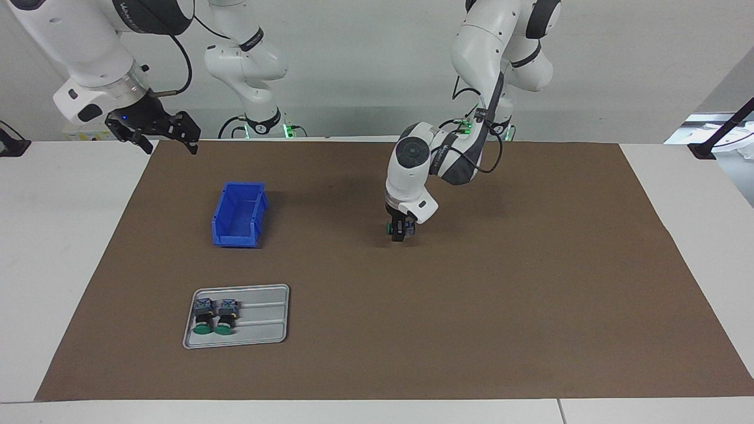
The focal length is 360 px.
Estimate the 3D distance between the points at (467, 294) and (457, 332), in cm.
10.4
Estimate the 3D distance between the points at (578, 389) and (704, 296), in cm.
46.6
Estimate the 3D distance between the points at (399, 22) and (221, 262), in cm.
121.6
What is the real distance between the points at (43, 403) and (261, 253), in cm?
53.7
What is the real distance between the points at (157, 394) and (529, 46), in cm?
125.8
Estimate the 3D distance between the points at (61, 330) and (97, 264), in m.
0.17
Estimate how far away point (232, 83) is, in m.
1.13
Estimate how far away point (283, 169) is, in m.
1.17
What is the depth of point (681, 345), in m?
0.87
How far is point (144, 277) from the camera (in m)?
0.94
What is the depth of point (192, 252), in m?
0.98
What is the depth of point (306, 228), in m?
1.04
